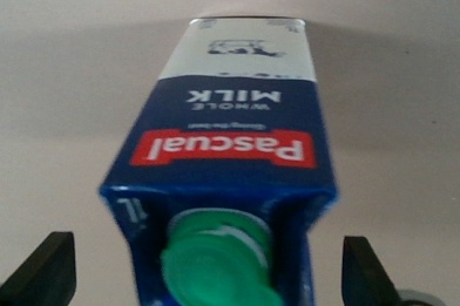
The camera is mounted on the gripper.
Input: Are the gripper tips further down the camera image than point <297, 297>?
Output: no
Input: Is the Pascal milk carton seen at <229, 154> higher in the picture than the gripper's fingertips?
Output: yes
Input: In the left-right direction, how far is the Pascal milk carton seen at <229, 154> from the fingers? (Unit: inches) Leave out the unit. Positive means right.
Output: 0.3
